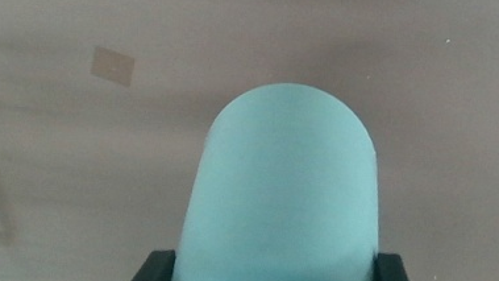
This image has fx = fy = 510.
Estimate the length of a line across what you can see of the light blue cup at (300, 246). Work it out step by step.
Actual size ~ 5.6 cm
Endpoints: (179, 243), (376, 248)
Apparent size = sqrt((376 - 179)**2 + (248 - 243)**2) = 197 px
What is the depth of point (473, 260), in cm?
41.0
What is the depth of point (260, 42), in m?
0.355
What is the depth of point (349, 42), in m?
0.351
